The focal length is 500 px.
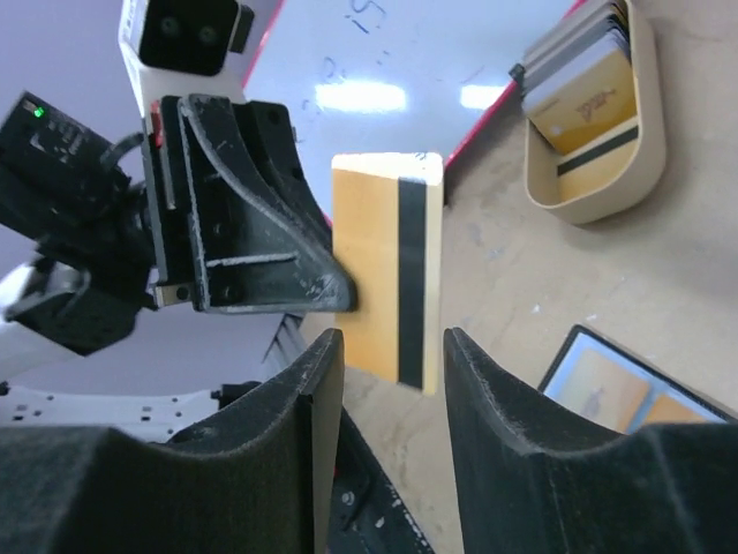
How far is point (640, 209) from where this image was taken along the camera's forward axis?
361 millimetres

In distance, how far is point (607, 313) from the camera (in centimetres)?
35.7

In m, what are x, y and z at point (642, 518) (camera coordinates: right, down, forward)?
(0.019, 0.017, 0.033)

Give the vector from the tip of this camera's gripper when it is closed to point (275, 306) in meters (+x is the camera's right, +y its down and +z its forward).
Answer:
(-0.047, -0.005, 0.070)

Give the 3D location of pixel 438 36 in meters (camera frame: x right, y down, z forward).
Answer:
(0.072, -0.247, 0.514)

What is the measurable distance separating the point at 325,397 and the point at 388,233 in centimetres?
9.3

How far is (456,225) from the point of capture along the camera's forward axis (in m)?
0.54

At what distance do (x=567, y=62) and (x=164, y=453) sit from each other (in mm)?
436

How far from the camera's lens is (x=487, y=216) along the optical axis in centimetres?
50.6

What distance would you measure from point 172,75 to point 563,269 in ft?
1.03

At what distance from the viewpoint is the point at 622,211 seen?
37.3 centimetres

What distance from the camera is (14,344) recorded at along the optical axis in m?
0.35

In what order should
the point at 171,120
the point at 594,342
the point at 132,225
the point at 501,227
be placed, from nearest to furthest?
the point at 171,120, the point at 132,225, the point at 594,342, the point at 501,227

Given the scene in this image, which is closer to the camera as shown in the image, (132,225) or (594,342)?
(132,225)

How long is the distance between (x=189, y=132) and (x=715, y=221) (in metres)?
0.32

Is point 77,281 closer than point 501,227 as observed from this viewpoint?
Yes

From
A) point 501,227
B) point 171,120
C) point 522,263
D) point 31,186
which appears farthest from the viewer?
point 501,227

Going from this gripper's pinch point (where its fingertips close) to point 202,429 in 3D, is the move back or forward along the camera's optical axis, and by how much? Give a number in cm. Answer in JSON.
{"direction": "back", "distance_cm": 7.4}

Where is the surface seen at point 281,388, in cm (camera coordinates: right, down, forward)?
(-1.7, 2.1, 9.7)

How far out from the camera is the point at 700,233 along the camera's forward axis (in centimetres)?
31.8

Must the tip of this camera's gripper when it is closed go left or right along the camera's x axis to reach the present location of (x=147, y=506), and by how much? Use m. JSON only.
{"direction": "left", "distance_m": 0.024}

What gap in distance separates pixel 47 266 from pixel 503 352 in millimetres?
348

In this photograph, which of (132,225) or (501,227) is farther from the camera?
(501,227)

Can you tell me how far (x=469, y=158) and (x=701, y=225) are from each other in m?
0.28

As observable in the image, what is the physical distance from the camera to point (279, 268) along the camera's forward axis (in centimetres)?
22.1

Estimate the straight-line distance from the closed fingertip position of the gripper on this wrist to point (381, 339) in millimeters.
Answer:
46

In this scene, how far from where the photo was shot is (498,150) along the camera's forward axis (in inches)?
20.69
